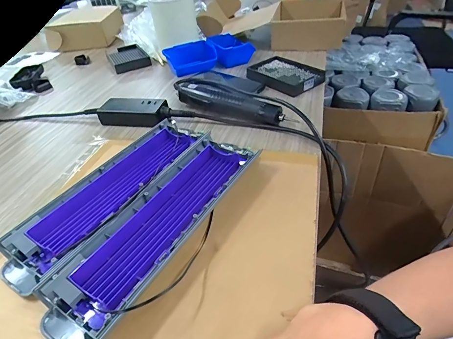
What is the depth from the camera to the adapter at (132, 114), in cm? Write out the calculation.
Edges: (96, 112), (166, 115)
Actual size across the line of sight ~ 12.5 cm
Apparent size = sqrt((166 - 96)**2 + (115 - 112)**2) = 70 px
Focal length ~ 300 px
Distance from the camera = focal length * actual size / apparent size = 300 * 12.5 / 70 = 53.6 cm
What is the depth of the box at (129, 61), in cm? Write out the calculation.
Edges: (110, 63), (147, 53)
Actual size across the line of sight ~ 10.1 cm
Apparent size = sqrt((147 - 110)**2 + (63 - 53)**2) = 38 px
Distance from the camera = focal length * actual size / apparent size = 300 * 10.1 / 38 = 79.7 cm
